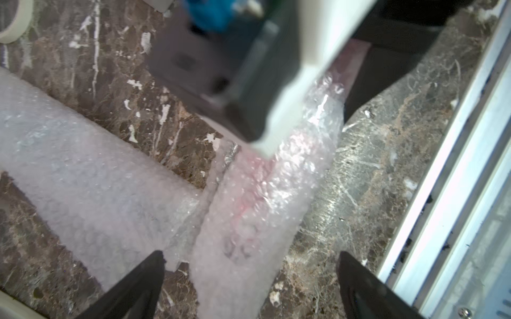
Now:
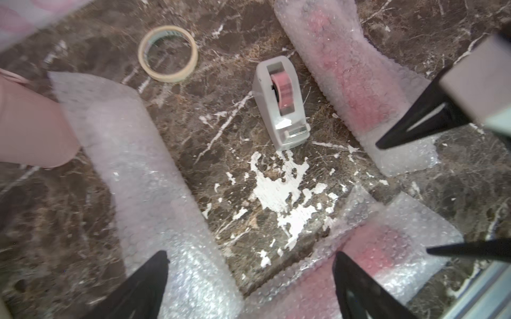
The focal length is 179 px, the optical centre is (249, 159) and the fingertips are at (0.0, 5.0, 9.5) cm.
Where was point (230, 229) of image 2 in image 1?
[164, 136]
